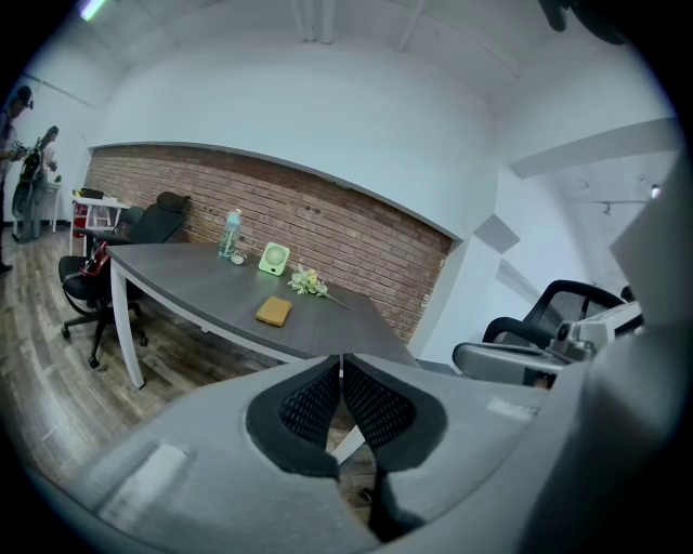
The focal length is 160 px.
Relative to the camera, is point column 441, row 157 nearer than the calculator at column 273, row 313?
no
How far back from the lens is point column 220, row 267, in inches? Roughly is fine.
Maybe 25 in.
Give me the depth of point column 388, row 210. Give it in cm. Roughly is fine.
The camera is 111 cm from point column 388, row 210.
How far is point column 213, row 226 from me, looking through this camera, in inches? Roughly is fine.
40 in.
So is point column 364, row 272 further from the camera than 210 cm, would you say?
no
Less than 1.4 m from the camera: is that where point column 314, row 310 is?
yes
